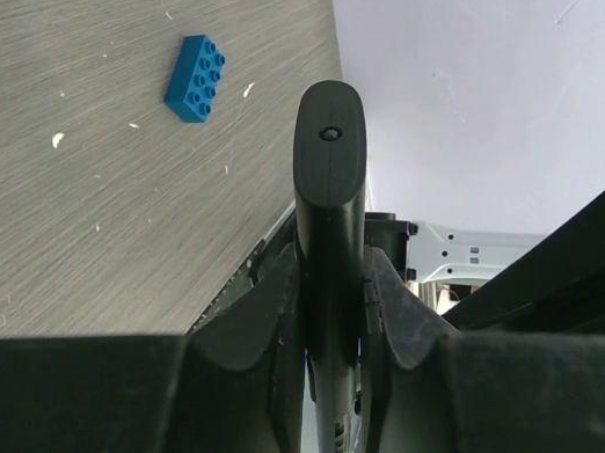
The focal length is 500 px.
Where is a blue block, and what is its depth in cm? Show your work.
Position in the image: (192, 88)
Edges: (182, 119), (209, 39)
Size in the image = sqrt((209 - 182)**2 + (119 - 39)**2) = 84 px
Real size ~ 6.8 cm
Distance from the camera = focal length * real size / size in the image = 500 * 6.8 / 84 = 40.5 cm
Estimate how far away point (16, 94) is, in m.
0.270
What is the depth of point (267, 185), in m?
0.544
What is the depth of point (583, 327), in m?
0.159
